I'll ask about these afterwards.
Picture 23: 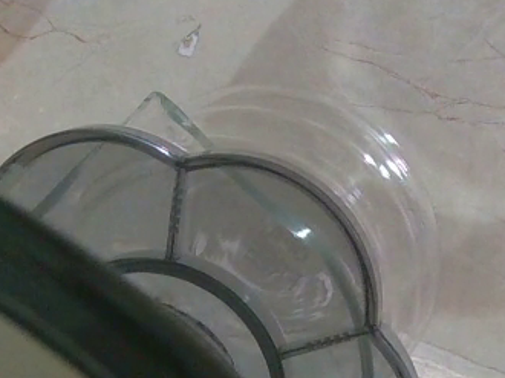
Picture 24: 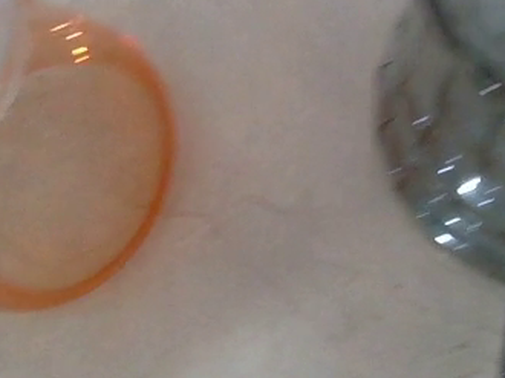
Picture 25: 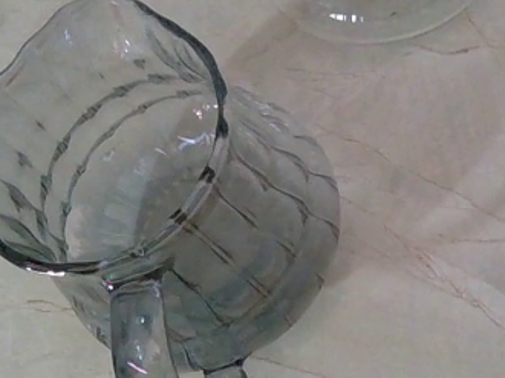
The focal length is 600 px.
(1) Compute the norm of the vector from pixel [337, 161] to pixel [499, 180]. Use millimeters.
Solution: 64
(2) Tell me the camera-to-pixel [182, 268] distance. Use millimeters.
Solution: 162
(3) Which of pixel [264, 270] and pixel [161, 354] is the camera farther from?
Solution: pixel [264, 270]
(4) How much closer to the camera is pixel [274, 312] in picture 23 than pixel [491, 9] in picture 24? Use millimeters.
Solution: 87
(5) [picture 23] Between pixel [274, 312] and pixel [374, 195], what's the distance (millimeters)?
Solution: 100
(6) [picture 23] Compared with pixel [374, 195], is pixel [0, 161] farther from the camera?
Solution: yes
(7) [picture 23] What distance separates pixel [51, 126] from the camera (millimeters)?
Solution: 220
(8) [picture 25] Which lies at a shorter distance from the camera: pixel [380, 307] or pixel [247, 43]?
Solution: pixel [380, 307]
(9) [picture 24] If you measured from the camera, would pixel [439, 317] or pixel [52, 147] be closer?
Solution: pixel [439, 317]
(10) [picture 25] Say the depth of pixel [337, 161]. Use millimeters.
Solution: 244
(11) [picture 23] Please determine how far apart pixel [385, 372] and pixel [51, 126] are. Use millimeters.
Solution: 160
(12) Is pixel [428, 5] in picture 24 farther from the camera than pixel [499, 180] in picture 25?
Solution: no
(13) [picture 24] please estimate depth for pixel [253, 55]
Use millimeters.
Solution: 215
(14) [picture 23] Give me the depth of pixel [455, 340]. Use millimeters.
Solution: 195
